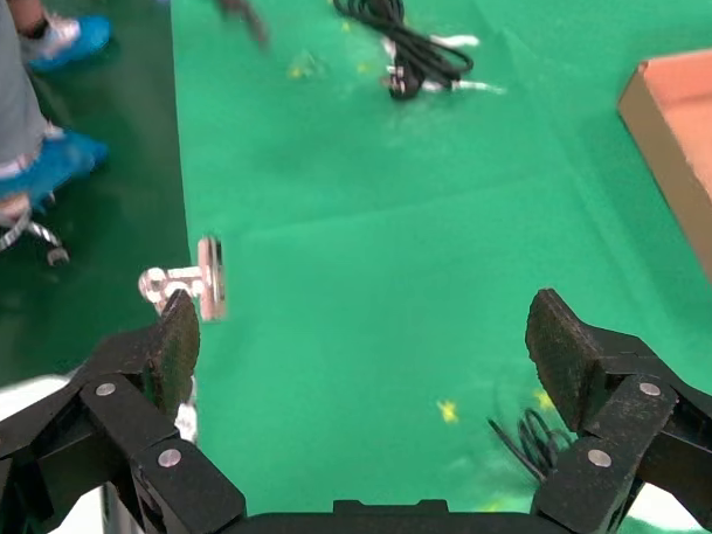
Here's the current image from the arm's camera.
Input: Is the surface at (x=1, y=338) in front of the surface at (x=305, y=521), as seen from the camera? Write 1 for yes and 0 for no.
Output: 0
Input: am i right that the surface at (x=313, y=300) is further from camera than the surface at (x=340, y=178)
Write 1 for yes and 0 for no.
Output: 0
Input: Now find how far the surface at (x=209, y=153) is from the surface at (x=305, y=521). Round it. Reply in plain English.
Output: Around 18 inches, point to point.
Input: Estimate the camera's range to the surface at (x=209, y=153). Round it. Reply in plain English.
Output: Approximately 19 inches.
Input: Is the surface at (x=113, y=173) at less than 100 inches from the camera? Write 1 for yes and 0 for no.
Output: 1
